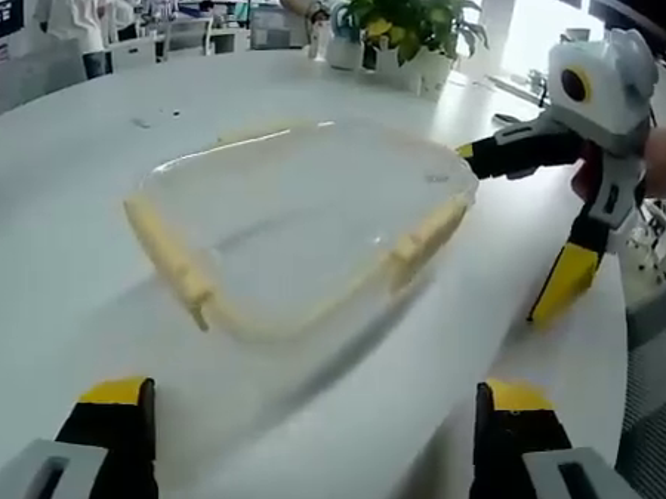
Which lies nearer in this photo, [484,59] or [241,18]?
[241,18]

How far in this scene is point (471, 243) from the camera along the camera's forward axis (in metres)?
0.25

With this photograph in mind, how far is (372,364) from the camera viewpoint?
0.15 m

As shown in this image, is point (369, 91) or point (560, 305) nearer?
point (560, 305)

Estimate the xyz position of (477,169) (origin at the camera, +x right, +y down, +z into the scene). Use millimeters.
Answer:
(120, -65, 235)

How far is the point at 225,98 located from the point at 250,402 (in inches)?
18.91

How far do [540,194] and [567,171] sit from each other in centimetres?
24.0

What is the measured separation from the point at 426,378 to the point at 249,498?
0.10 meters

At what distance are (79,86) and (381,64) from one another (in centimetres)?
83.5

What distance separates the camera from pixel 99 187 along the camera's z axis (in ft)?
0.76

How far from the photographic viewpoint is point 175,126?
348 mm

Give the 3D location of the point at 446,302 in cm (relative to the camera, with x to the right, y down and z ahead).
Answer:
(7.4, 3.5, 19.3)

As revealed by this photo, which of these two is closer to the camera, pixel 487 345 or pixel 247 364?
pixel 247 364

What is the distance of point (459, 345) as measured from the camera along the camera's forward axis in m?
0.17

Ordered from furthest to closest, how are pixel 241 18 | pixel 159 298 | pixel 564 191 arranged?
pixel 241 18, pixel 564 191, pixel 159 298

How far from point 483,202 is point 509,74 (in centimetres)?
510.7

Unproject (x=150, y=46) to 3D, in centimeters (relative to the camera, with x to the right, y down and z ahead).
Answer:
(-162.3, -180.7, 201.5)

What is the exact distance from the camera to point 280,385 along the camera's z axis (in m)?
0.14

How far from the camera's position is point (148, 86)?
511 millimetres

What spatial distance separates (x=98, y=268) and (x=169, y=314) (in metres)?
0.07

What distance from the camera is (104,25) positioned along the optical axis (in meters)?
1.47

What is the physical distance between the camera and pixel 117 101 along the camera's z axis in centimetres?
43.3

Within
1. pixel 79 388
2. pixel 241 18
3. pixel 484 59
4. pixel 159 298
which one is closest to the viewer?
pixel 79 388
